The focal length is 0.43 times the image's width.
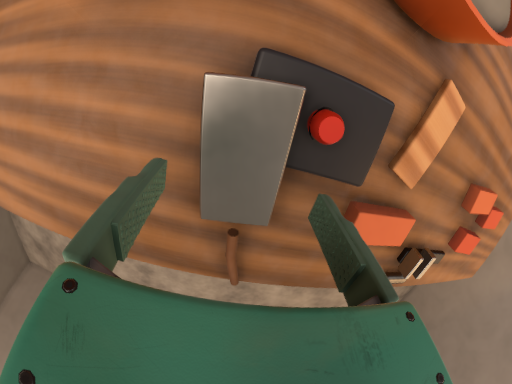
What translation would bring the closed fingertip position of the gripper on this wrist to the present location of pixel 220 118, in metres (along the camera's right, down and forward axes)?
(-0.016, -0.051, 0.001)

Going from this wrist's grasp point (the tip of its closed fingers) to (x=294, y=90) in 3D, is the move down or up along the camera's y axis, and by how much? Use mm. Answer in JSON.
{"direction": "up", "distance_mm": 67}

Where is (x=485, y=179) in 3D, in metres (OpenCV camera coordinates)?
(0.421, -0.023, 0.240)

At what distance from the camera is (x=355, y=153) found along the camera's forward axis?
178 millimetres

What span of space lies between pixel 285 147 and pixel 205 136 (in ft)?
0.200

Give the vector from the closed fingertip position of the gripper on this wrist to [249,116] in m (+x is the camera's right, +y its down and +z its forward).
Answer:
(0.004, -0.052, 0.001)

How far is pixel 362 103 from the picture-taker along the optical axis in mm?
156

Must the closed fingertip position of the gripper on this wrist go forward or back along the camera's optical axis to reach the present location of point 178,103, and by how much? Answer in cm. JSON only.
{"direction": "forward", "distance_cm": 2.8}

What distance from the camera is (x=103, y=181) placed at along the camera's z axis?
0.667 ft

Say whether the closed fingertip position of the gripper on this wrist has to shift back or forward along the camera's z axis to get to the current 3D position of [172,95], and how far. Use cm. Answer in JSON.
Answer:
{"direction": "forward", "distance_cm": 2.4}

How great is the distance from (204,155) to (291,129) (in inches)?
2.74

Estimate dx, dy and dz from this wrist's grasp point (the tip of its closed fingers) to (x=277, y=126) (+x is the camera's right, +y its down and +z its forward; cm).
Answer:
(2.4, -4.6, 0.6)

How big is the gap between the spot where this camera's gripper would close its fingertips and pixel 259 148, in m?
0.038

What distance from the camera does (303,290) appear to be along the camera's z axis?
1551mm

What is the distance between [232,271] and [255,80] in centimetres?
21.4

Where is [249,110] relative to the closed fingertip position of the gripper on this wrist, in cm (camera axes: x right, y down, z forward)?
(0.5, -5.6, -0.2)

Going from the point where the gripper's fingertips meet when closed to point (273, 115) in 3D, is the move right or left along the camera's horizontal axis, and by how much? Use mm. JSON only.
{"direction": "right", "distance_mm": 21}

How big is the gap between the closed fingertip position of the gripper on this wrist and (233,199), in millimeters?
52

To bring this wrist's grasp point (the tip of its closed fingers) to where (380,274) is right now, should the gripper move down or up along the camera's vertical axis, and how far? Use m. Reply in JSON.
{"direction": "down", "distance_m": 0.039}

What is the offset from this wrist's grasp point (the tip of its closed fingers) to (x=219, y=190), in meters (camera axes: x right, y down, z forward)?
(-0.023, -0.001, 0.043)
